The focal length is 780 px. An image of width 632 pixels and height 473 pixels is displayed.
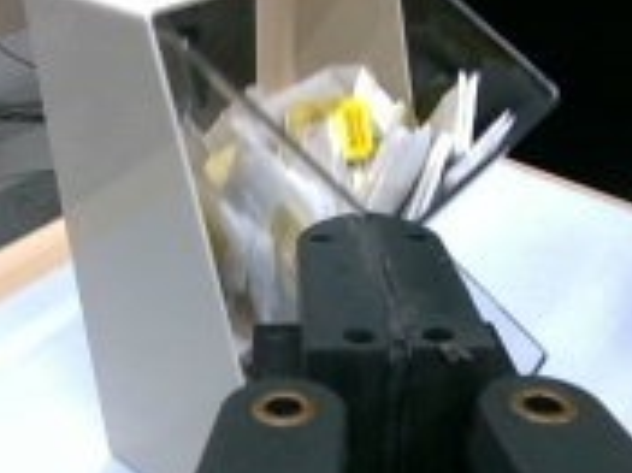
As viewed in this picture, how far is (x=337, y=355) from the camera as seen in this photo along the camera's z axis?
81mm

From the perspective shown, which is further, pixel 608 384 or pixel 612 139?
pixel 612 139

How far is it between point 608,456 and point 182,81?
0.20 metres

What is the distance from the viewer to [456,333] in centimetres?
8.5

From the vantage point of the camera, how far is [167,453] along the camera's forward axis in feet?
1.19

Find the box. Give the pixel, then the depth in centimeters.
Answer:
(149,153), 26.1 centimeters

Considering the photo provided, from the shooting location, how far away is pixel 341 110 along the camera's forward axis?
0.31m

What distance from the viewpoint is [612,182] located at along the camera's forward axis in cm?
118.7

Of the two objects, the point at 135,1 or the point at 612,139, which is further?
the point at 612,139

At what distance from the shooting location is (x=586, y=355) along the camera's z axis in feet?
1.57

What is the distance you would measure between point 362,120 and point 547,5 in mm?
910

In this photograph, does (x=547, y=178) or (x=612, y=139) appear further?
(x=612, y=139)

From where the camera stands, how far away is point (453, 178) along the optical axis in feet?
0.94

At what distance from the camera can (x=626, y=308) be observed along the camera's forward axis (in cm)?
51.6

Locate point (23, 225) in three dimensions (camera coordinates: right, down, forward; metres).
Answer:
(-0.627, -0.024, 1.658)

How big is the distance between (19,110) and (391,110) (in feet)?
6.42

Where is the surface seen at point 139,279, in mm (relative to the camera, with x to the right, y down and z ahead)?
(-69, 17, 304)

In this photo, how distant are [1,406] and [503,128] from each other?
1.018 ft
